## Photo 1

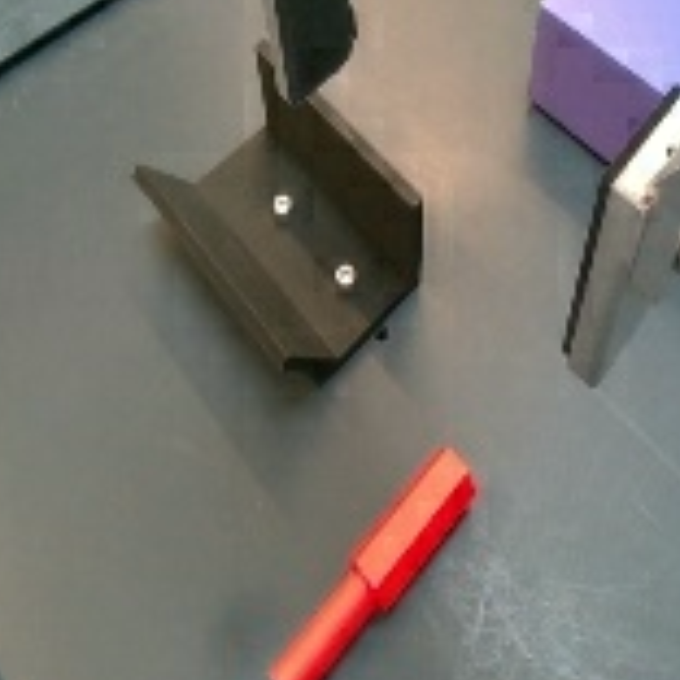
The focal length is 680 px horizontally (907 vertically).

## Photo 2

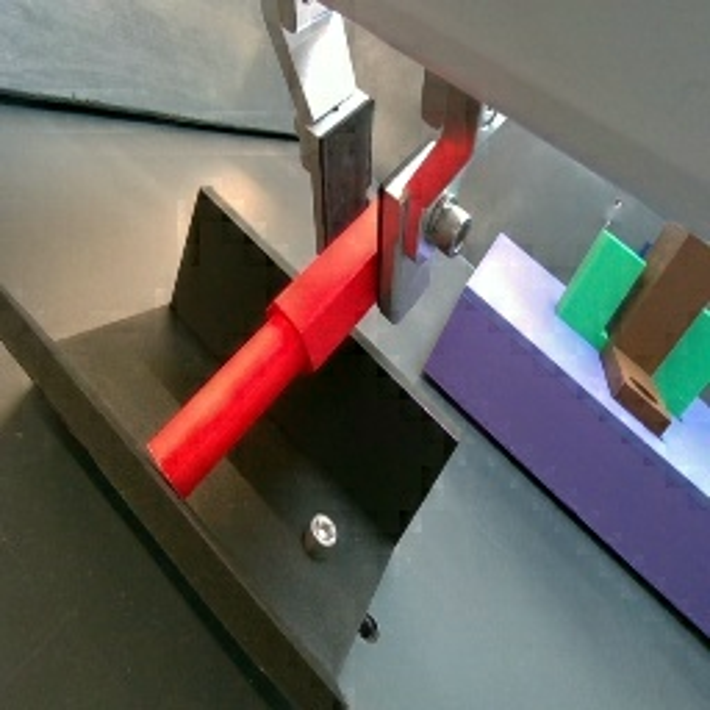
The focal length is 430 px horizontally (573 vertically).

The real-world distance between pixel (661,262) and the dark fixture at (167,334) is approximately 31.3 centimetres.
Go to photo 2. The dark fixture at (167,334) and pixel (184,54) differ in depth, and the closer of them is the dark fixture at (167,334).
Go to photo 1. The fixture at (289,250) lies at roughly 35.8 centimetres from the camera.
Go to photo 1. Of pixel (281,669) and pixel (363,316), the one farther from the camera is pixel (363,316).
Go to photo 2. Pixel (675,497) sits 23.1 centimetres from the camera.
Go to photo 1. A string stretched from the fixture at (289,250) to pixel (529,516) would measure 15.7 centimetres.
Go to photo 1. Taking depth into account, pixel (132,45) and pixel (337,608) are 31.1 centimetres apart.
